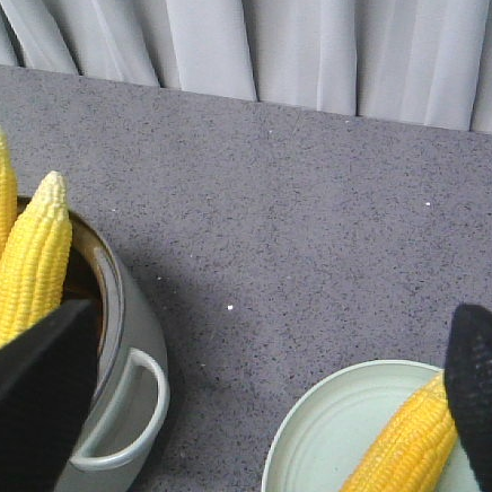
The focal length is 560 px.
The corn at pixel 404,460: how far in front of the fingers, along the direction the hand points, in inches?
Close to 7.3 in.
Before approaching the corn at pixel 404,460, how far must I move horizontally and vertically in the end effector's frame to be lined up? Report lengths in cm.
Move 8.5 cm to the right and 22.1 cm down.
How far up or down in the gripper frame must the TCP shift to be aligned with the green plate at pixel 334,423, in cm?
Go 24.1 cm down.
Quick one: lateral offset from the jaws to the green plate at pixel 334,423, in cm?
4.6 cm to the right, more or less.
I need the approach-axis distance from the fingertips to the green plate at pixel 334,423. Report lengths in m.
0.242 m.
